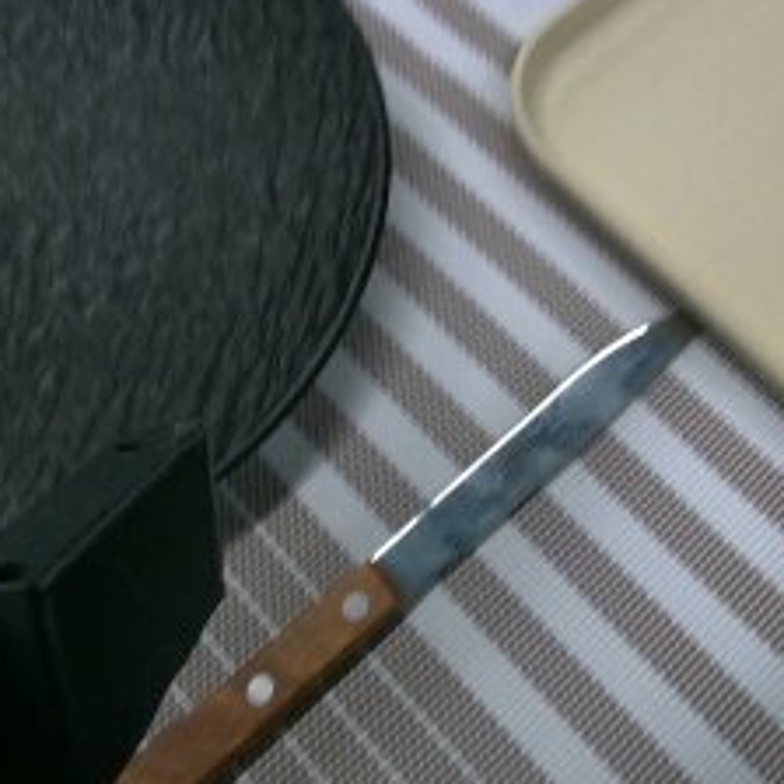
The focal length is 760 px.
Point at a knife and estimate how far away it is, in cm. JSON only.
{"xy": [215, 740], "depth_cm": 16.9}
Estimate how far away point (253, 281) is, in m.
0.204
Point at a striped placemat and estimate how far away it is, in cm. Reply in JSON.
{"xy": [635, 670], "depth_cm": 18.1}
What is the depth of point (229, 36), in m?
0.225
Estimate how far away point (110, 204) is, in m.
0.217
